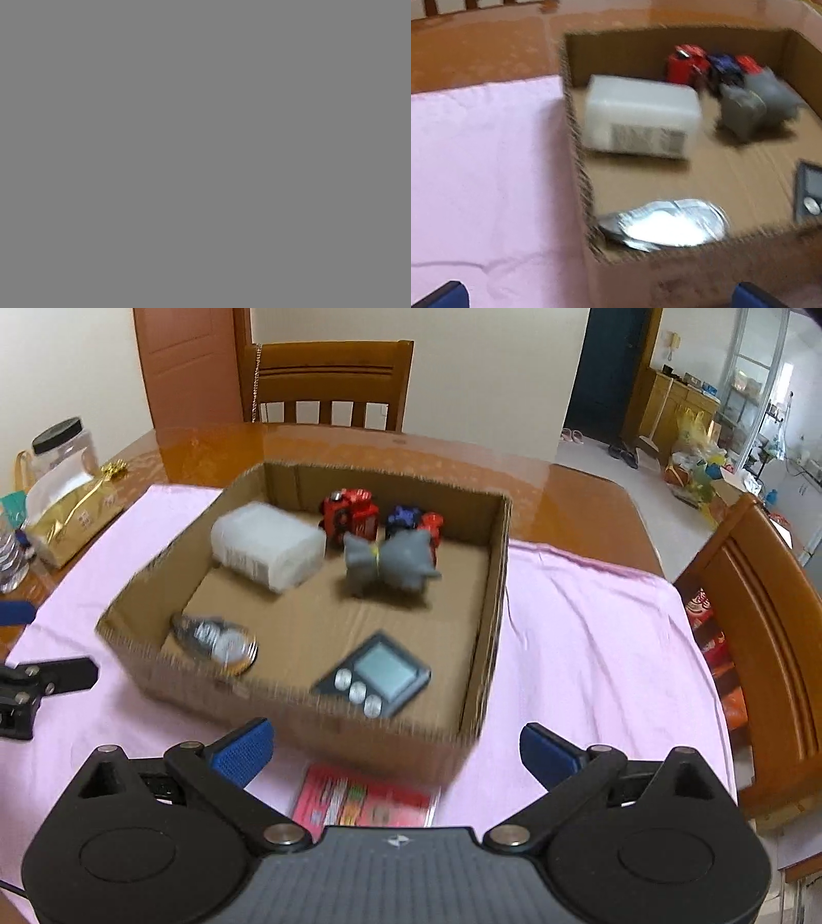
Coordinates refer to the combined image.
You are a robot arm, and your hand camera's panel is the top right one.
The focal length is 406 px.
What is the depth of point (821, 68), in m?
0.338
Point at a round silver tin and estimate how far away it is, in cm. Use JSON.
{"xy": [665, 224], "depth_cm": 25.3}
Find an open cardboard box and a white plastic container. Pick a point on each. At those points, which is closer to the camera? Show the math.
Open cardboard box: pixel (768, 259), depth ~ 20.1 cm
White plastic container: pixel (640, 114), depth ~ 27.8 cm
Comparison: 20.1 < 27.8
Closer: open cardboard box
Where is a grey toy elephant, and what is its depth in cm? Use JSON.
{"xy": [755, 101], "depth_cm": 30.0}
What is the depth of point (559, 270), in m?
0.257
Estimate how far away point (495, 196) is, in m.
0.301
